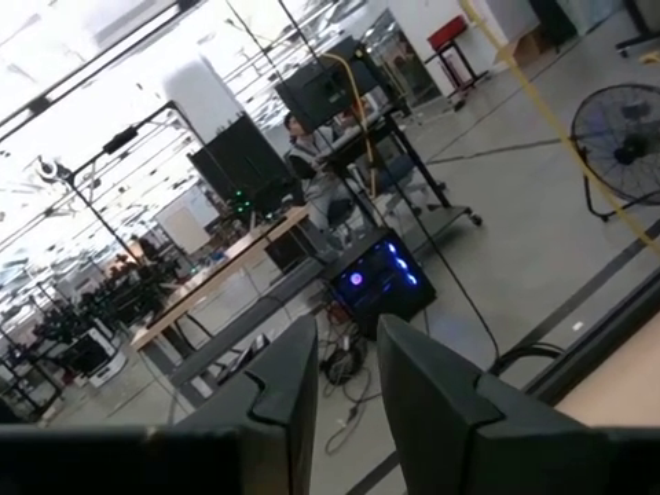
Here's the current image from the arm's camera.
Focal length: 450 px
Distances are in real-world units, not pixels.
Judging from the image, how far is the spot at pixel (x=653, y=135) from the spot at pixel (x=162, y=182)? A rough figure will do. About 3.0 meters.
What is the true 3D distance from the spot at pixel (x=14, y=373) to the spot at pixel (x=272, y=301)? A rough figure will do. About 3.1 meters.
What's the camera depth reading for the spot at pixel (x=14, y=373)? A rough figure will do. About 3.9 meters.
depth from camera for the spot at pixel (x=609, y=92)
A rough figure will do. About 1.9 meters.
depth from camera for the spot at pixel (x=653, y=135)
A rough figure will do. About 1.9 meters.
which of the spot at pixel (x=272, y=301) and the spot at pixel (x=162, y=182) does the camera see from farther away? The spot at pixel (x=162, y=182).
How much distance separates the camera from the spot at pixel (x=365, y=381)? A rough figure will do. About 2.3 meters.
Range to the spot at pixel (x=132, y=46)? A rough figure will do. About 3.5 meters.
